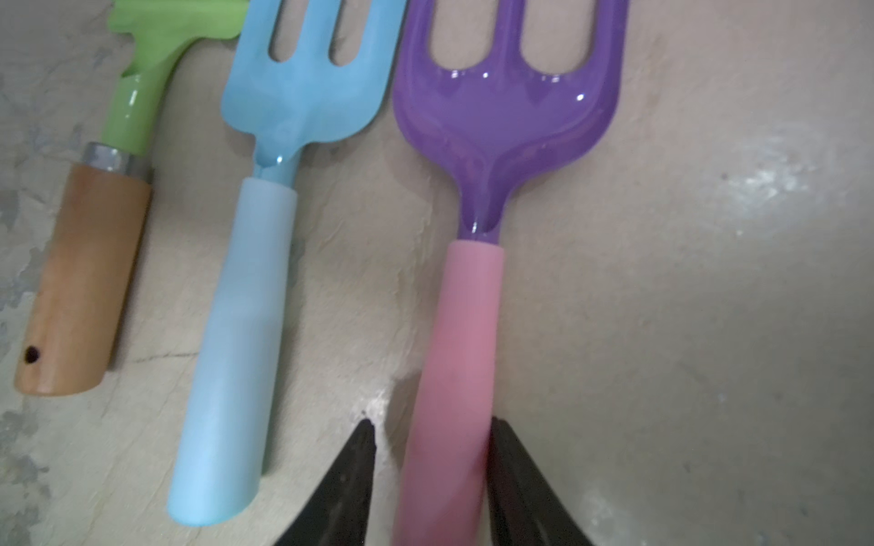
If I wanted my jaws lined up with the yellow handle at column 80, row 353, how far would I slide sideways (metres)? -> 0.133m to the left
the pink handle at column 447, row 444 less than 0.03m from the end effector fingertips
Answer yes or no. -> Yes
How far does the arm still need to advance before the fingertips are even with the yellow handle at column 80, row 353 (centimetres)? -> 2.6cm
